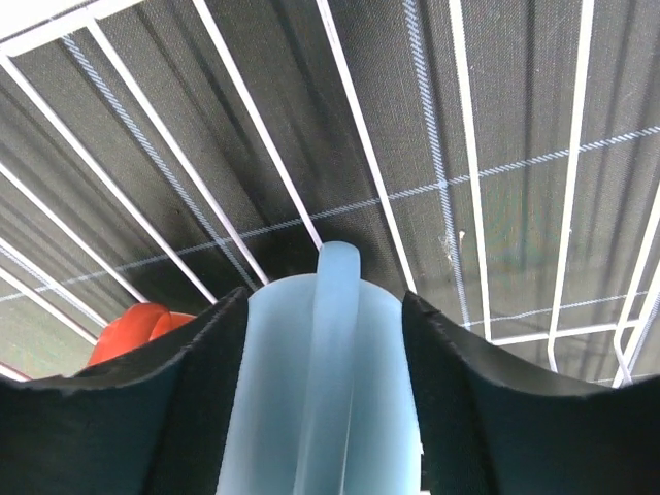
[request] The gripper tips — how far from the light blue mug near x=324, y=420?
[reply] Close to 0.044 m.
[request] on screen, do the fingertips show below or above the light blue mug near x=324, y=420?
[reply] The fingertips appear above the light blue mug near x=324, y=420 in the image.
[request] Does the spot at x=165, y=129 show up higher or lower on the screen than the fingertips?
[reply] The spot at x=165, y=129 is higher in the image.
